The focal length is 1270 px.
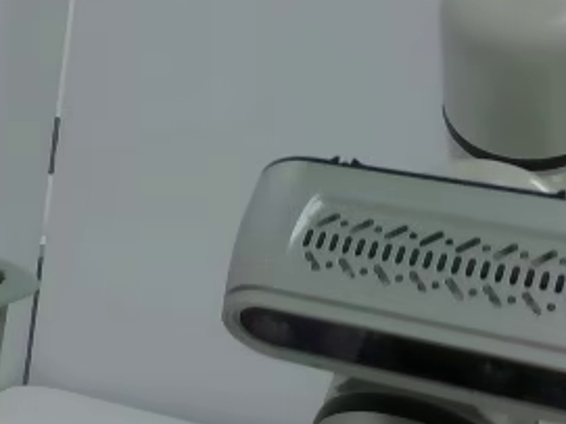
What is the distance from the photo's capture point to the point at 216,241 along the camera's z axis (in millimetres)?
926

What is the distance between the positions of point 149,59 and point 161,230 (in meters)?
0.126

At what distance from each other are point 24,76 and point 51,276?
16.2 centimetres

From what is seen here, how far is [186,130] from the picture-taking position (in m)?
0.923

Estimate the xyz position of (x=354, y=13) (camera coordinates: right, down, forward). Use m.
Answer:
(0.048, -0.137, 0.893)

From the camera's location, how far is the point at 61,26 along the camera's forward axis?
925mm

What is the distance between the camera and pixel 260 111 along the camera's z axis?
2.989 ft

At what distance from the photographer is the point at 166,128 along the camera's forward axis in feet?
3.037

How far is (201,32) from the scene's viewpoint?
0.915 meters

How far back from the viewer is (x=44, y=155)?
931 mm

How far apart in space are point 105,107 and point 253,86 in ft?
0.370

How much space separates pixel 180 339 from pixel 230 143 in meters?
0.150

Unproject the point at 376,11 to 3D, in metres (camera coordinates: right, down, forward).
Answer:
(0.063, -0.137, 0.890)

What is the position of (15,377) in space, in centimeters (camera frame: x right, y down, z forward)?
(-20.2, 12.6, 95.0)

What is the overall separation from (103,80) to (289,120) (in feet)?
0.466

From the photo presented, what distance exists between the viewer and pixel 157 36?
3.022 feet

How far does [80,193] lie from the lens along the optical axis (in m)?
0.943

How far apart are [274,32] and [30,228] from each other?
0.748 ft
